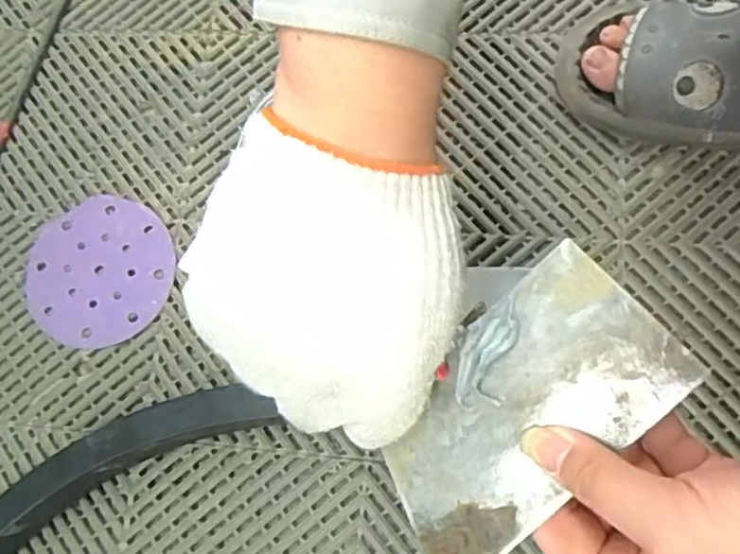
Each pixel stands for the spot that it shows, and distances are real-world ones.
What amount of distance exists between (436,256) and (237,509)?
0.394m

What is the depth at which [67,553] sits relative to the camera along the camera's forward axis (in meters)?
0.563

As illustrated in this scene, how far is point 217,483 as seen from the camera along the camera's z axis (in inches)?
22.32

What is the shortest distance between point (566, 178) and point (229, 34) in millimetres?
354

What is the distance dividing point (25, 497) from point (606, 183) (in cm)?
54.1

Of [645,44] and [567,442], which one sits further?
[645,44]

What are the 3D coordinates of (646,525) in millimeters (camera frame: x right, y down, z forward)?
(88, 79, 217)

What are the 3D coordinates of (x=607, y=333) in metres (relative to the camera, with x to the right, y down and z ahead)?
(0.093, 0.022, 0.269)

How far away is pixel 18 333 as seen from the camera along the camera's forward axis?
2.029 feet

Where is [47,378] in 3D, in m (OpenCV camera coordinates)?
(-0.284, 0.090, 0.604)

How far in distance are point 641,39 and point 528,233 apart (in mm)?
181

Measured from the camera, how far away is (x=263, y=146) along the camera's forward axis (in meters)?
0.244

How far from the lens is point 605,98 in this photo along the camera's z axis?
58.6cm

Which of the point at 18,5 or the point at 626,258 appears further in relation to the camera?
the point at 18,5

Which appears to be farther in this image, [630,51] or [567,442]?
[630,51]

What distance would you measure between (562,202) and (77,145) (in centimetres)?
46.3

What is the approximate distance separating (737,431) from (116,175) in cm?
58.2

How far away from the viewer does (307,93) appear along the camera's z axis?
0.237 metres

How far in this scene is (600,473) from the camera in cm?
23.9

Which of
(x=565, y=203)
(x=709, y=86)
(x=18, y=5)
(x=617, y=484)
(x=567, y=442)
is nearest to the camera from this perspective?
(x=617, y=484)

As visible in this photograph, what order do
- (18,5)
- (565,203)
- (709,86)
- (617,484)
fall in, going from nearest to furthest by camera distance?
1. (617,484)
2. (709,86)
3. (565,203)
4. (18,5)

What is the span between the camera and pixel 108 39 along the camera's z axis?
68.8 cm

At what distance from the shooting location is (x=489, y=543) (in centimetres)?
27.1
